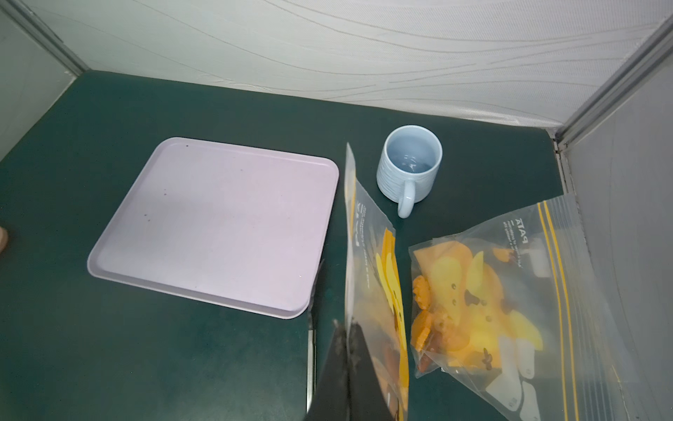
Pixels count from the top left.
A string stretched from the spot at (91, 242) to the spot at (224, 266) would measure 25.8 cm.
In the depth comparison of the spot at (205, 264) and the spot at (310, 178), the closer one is the spot at (205, 264).
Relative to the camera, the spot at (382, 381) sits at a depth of 9.6 cm.
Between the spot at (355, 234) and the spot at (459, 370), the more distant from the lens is the spot at (459, 370).
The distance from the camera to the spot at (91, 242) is 42.2 cm.
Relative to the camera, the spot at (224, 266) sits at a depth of 39.4 cm.
